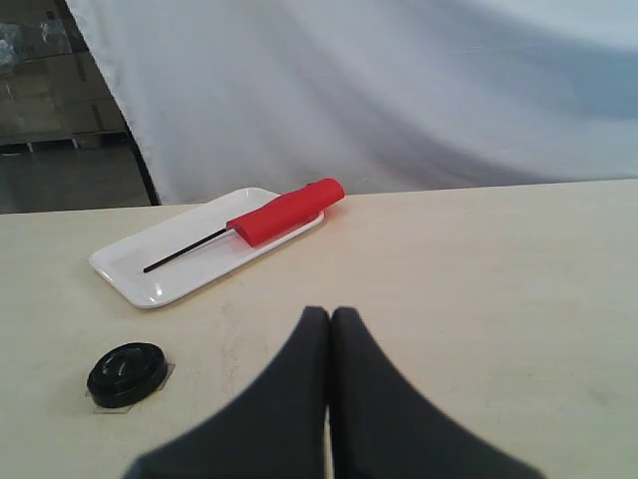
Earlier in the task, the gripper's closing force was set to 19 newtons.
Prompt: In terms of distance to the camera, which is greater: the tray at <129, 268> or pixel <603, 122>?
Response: pixel <603, 122>

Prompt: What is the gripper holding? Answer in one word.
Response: Nothing

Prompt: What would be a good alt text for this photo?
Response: A dark gripper points over a pale table with a red item on a black stick lying on a white tray, and a round black object nearby.

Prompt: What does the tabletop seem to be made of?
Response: The tabletop seems to be made of light-coloured wood or a wood-like material.

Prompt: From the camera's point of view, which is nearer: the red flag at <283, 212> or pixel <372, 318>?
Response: pixel <372, 318>

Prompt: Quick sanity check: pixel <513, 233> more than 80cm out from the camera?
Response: no

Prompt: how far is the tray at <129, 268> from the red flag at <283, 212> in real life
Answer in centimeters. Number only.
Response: 19.9

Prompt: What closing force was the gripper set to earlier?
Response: The gripper's closing force was set to 19 newtons.

